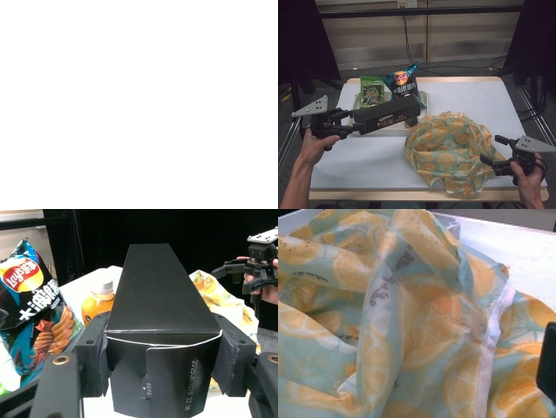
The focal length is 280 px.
(1) What distance is the spot at 547,285 from the camera at (cm)?
Solution: 35.1cm
(2) Farther one, the spot at 535,259 or the spot at 491,209?
Solution: the spot at 491,209
(3) What's the distance from my viewpoint to the spot at 490,242 (cm)?
Solution: 45.7cm
(4) Need depth of the spot at 512,215 from the camera. Measure in cm.
Solution: 151.3cm
(5) Is the spot at 487,231 farther from the camera than the spot at 551,339, or is it the other way around?
Solution: the spot at 487,231
(6) Between the spot at 551,339 and the spot at 491,209, how far is it (cm)?
Solution: 160.5cm
